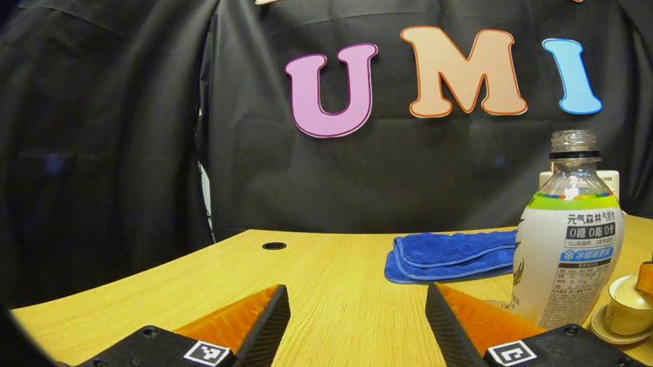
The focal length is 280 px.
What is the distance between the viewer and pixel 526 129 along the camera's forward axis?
596 millimetres

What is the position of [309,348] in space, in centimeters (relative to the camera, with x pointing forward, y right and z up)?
(21.4, -2.2, -17.8)

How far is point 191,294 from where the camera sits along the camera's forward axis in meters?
0.320

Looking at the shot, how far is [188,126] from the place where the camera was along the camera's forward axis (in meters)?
0.713

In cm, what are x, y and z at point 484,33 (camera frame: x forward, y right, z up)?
(60.7, 47.7, 52.9)

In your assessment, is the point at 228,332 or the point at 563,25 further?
the point at 563,25

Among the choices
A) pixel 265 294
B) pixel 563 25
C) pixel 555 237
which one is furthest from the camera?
pixel 563 25

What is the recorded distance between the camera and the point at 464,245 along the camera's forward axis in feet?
1.364

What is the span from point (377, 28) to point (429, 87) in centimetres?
28.2

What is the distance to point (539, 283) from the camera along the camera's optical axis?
98 millimetres

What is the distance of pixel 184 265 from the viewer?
0.434m

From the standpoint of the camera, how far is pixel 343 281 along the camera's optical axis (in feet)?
1.235

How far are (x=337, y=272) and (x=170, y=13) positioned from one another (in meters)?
1.001

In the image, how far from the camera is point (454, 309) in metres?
0.105

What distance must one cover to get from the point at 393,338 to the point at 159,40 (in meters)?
0.988

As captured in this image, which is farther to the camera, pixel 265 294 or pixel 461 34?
pixel 461 34

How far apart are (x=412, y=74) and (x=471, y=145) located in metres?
0.280

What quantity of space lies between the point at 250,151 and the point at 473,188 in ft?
2.124

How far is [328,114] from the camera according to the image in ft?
2.472

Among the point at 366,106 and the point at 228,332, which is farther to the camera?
the point at 366,106

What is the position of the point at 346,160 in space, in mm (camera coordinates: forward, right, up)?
(745, 55, 72)

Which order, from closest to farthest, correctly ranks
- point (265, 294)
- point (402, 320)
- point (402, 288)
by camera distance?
point (265, 294) < point (402, 320) < point (402, 288)

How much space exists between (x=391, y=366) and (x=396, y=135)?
2.083 feet
